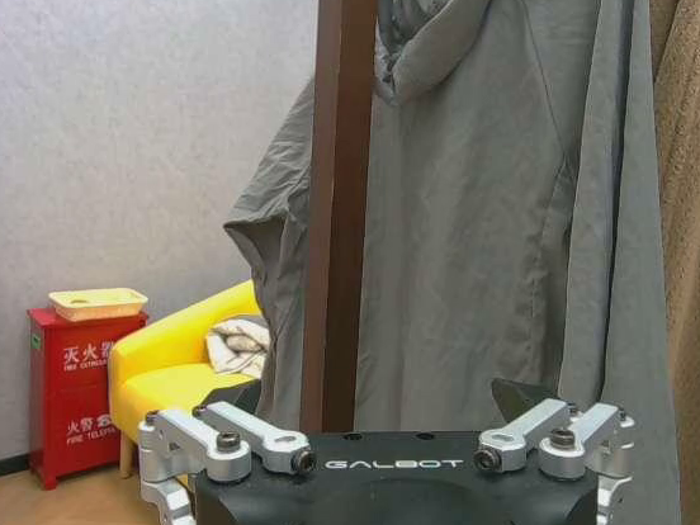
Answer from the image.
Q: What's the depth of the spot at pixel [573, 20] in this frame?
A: About 0.32 m.
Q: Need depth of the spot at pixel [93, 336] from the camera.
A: About 1.74 m.
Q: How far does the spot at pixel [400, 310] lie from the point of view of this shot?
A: About 0.44 m.
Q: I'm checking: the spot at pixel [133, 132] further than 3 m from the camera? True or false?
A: False.
